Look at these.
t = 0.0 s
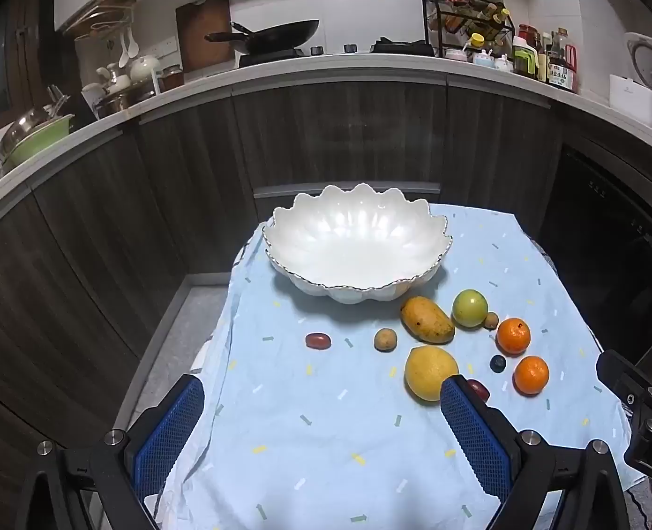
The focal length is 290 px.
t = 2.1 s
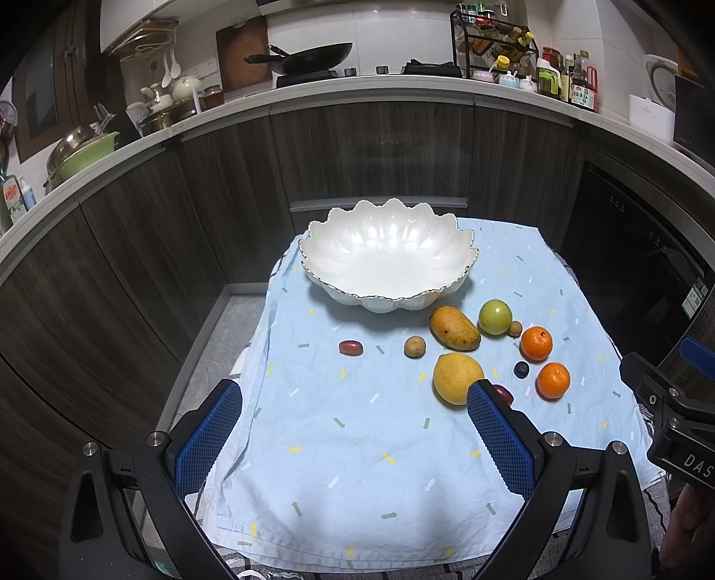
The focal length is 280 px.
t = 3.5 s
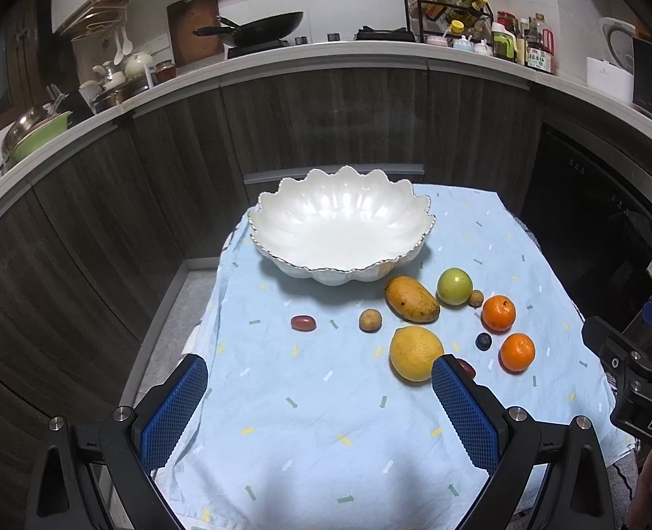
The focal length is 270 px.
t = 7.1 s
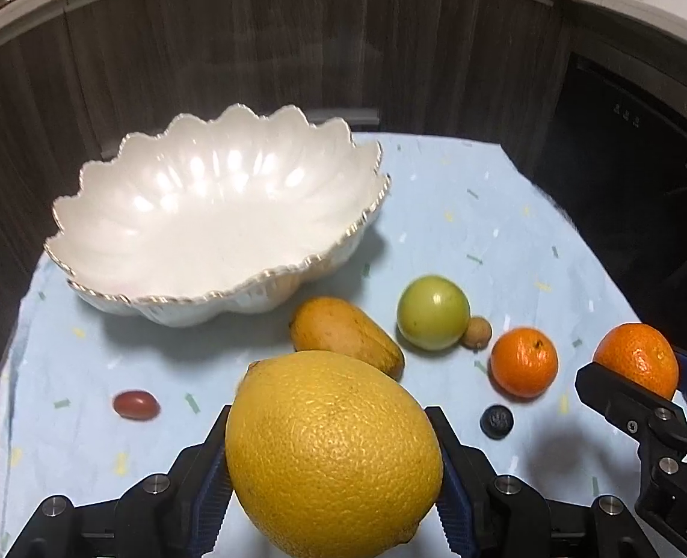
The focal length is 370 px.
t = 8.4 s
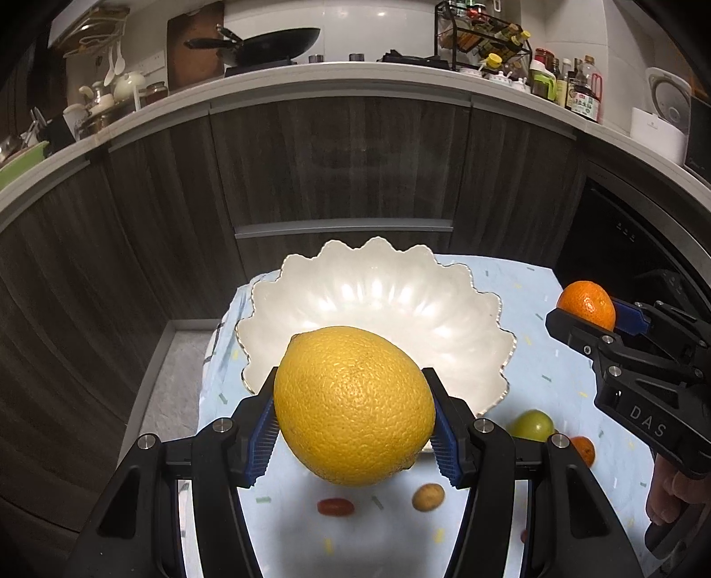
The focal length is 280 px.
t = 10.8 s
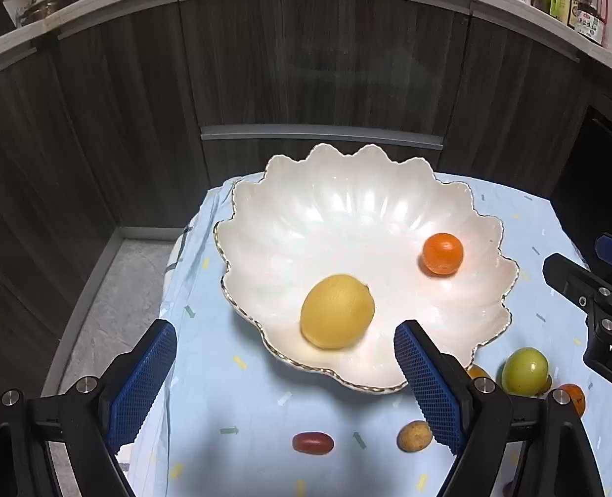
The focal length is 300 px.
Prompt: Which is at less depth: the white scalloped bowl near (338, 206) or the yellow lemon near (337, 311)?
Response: the yellow lemon

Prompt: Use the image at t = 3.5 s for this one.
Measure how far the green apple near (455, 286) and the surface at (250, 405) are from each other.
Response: 27.8cm

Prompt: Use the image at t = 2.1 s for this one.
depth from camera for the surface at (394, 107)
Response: 60.6cm

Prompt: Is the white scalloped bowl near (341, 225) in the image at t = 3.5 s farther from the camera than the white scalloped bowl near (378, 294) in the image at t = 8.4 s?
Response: yes

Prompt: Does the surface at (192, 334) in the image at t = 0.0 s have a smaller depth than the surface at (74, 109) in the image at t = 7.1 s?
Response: no

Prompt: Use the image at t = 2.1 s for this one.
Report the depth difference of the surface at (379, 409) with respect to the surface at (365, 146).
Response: -41.0cm

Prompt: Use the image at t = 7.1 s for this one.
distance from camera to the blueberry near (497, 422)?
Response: 19.6cm

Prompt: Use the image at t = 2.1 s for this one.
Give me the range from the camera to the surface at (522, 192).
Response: 72.8cm

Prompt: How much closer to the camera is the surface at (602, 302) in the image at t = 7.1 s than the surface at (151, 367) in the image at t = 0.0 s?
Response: 57.2cm

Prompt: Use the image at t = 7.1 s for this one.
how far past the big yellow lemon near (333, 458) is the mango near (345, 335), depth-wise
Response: 14.4cm

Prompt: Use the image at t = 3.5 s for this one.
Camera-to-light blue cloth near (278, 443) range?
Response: 22.4cm

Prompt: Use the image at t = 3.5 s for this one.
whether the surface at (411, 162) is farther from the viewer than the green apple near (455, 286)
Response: yes

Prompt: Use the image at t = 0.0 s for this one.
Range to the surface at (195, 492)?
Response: 19.5cm

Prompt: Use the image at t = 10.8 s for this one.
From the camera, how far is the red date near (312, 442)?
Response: 19.0cm

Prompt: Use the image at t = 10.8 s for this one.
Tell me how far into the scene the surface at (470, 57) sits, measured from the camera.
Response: 48.1cm

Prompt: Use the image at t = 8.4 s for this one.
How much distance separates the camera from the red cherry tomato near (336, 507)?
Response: 17.3cm

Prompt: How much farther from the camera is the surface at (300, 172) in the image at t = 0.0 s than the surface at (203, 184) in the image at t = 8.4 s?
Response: 26.6cm

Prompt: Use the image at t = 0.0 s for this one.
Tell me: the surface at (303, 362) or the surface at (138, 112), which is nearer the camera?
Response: the surface at (303, 362)

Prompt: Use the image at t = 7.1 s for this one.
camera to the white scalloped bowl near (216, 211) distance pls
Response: 34.0cm

